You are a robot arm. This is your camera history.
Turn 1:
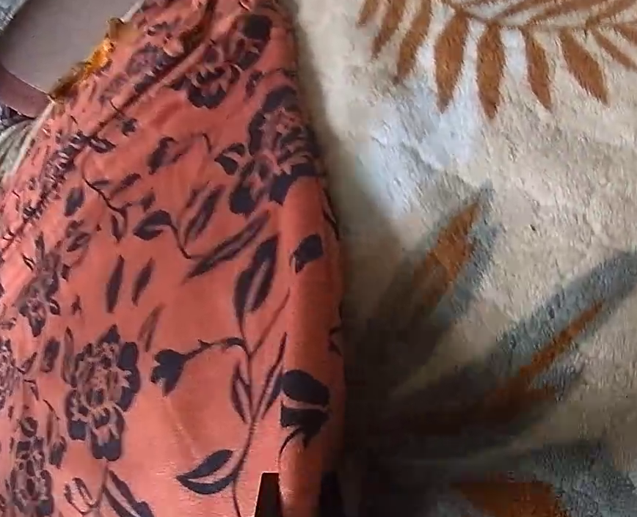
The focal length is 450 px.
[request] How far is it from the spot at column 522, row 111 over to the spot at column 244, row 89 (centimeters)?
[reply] 14.3
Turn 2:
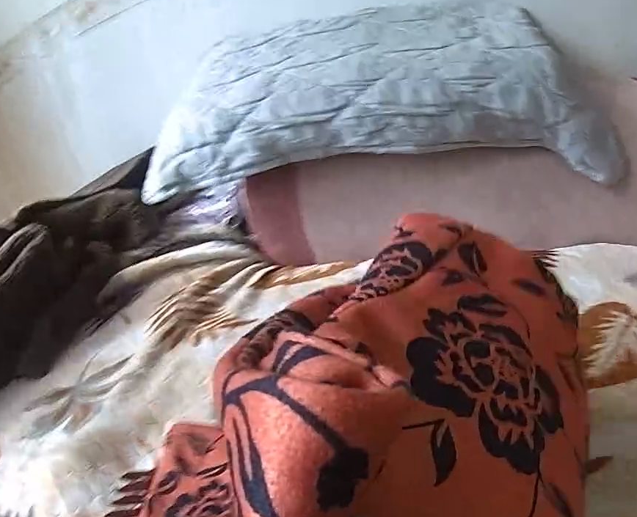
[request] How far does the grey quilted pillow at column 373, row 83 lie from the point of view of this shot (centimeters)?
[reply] 52.2
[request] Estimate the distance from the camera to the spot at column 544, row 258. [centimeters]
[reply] 54.3
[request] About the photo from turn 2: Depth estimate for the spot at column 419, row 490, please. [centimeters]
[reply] 9.9
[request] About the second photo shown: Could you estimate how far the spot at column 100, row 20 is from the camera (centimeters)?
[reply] 82.1
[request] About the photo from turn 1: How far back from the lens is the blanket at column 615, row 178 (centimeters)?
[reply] 10.4
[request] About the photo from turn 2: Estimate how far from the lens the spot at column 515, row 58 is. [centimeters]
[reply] 49.8
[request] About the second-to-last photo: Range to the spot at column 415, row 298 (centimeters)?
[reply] 12.8
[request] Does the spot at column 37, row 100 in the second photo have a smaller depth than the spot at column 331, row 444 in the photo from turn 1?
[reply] No.
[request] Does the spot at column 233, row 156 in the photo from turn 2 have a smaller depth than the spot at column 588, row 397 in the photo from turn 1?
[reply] No.
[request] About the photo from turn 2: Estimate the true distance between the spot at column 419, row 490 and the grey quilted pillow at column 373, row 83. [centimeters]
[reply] 50.6
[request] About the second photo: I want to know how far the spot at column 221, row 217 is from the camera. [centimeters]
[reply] 72.7
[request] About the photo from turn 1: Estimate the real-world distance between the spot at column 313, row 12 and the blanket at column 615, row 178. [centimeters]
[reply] 17.3
